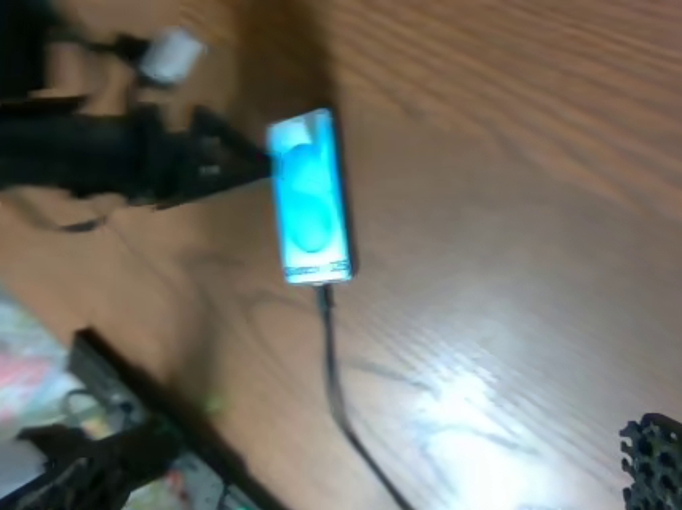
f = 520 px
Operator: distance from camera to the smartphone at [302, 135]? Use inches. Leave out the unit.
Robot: 17.2
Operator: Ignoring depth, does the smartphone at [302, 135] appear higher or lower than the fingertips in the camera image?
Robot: higher
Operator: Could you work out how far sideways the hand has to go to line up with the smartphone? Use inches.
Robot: left by 1.8
